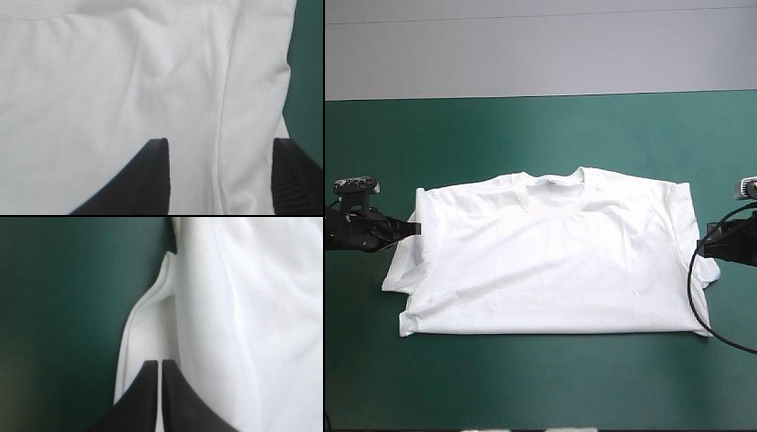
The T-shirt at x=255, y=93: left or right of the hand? Right
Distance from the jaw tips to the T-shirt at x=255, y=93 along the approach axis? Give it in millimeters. 172 millimetres
